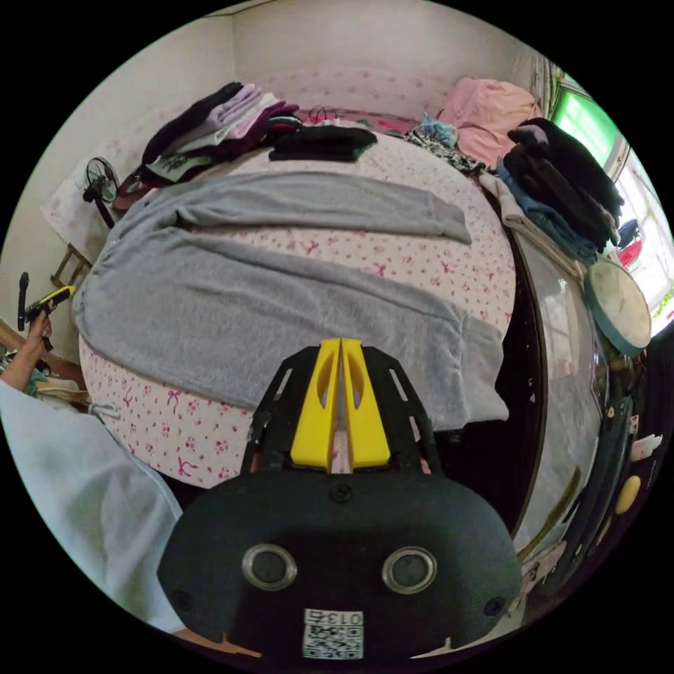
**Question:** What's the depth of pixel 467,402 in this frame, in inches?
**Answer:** It's about 7.7 in away.

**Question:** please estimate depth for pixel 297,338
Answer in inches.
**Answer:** Pixel 297,338 sits about 9.5 in away.

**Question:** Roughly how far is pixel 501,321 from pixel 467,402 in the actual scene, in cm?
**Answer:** Best guess: 17.7 cm.

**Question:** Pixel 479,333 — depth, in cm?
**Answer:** 23.5 cm or so.

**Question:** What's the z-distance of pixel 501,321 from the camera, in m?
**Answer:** Looks like 0.263 m.

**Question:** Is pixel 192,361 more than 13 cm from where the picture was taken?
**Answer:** Yes.

